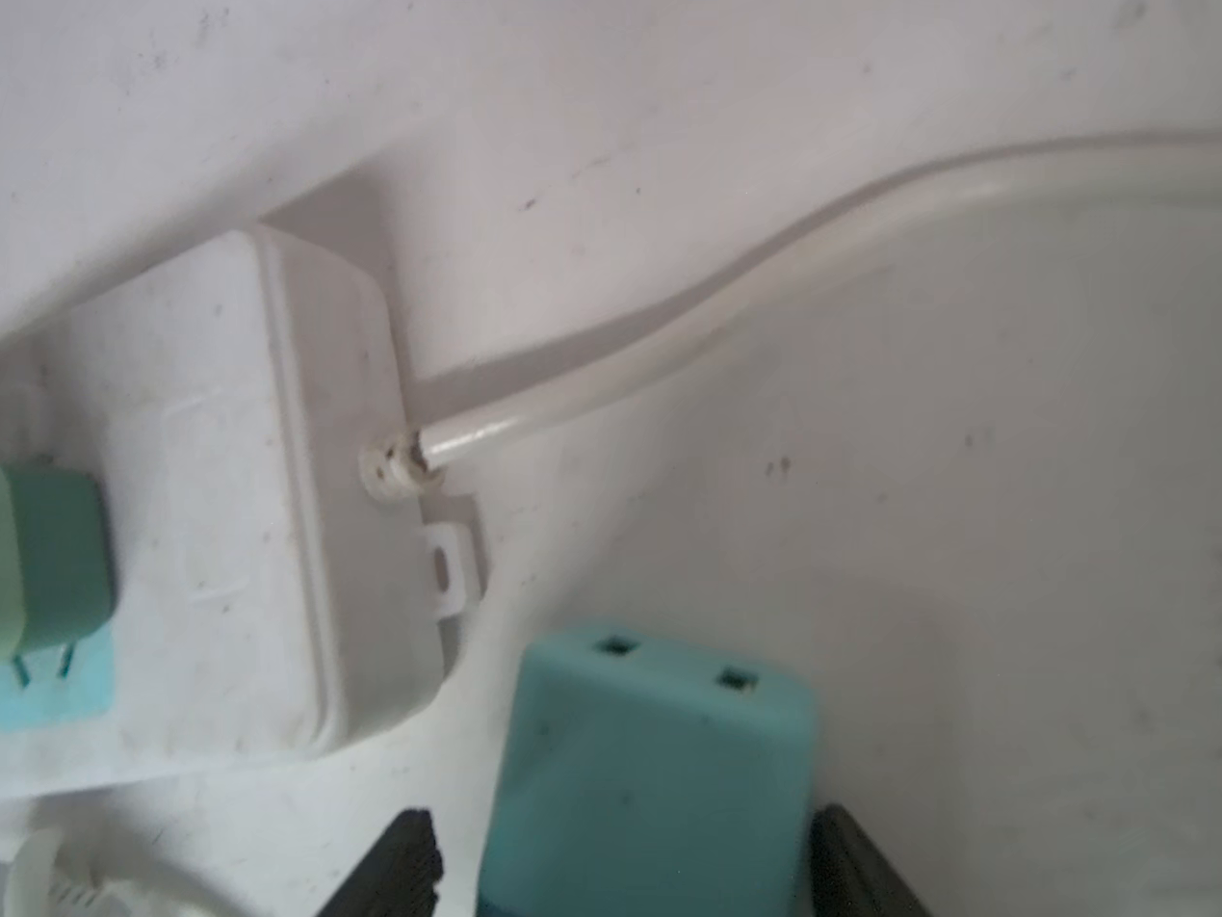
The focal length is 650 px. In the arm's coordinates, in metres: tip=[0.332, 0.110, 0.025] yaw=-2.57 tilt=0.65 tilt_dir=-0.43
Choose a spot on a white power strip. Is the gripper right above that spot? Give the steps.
White power strip: pixel (212, 386)
Spot straight below the gripper: (616, 841)
Offset right in the image ≈ -0.059 m
Offset up in the image ≈ 0.063 m
Image right, in the arm's axes = (cos(yaw), sin(yaw)) = (cos(-2.57), sin(-2.57)) = (-0.841, -0.541)
Image up, in the arm's axes = (-sin(yaw), cos(yaw)) = (0.541, -0.841)
Move = offset right · image right + offset up · image up = -0.059 · (-0.841, -0.541) + 0.063 · (0.541, -0.841) = (0.084, -0.021) m
Target = tip + move = (0.332, 0.110) + (0.084, -0.021) = (0.416, 0.089) m
Length of the move = √(0.084² + (-0.021)²) = 0.087 m
Lined up (within 0.02 m)? 0.087 ≥ 0.02, so no
